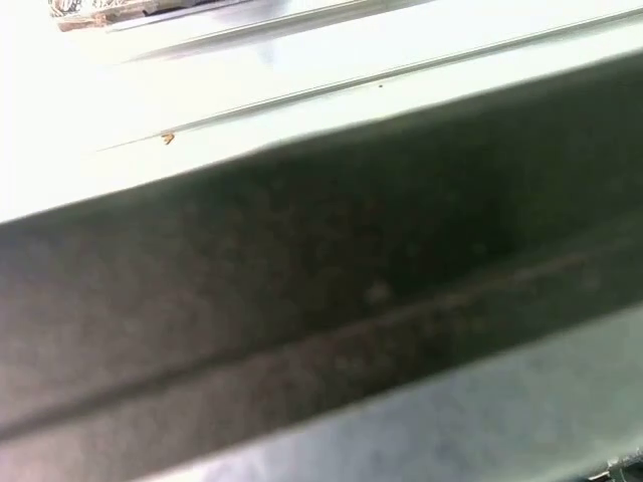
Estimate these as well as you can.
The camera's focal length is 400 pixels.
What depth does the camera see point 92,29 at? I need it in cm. ~19.1cm
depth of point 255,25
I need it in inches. ~7.8in
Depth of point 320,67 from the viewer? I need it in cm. ~20.2cm
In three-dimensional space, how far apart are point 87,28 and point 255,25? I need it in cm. ~8.1cm
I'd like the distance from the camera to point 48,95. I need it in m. ~0.189m
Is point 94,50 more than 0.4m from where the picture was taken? No
